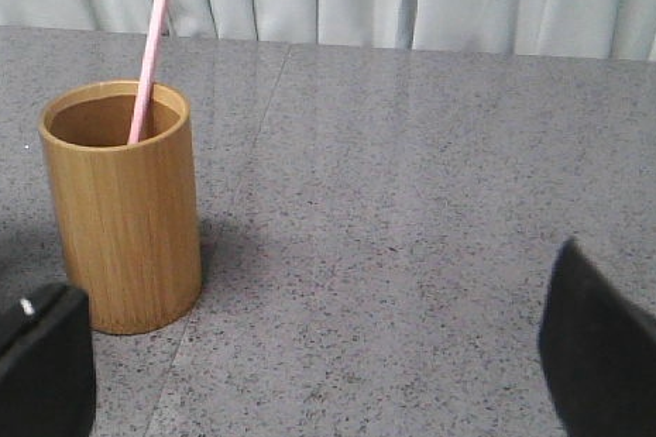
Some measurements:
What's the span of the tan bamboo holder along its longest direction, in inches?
Approximately 5.9 inches
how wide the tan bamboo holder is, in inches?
Approximately 3.0 inches
